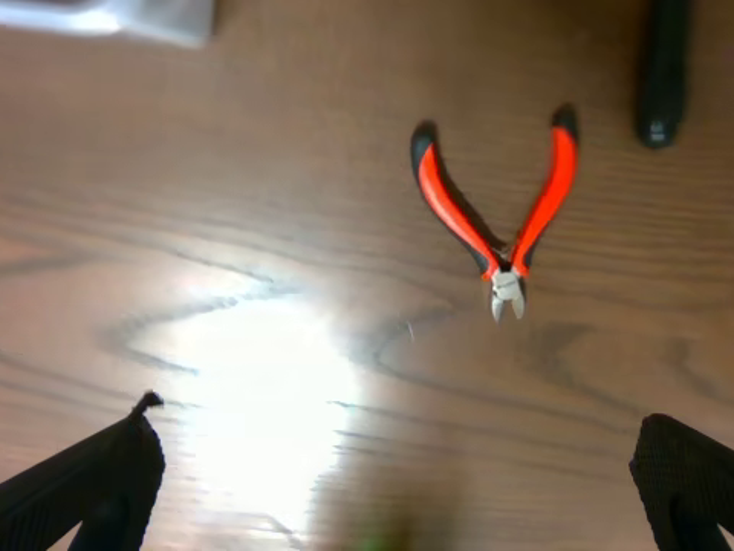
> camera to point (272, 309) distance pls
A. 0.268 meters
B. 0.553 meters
A. 0.268 meters
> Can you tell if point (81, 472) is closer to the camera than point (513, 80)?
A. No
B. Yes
B. Yes
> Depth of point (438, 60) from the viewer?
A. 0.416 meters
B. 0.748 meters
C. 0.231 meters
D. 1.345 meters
C. 0.231 meters
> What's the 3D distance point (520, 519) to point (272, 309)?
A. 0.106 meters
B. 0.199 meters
B. 0.199 meters
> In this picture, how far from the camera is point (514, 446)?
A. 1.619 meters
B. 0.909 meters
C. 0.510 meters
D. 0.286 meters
D. 0.286 meters
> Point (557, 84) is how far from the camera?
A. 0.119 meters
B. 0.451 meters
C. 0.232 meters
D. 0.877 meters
C. 0.232 meters
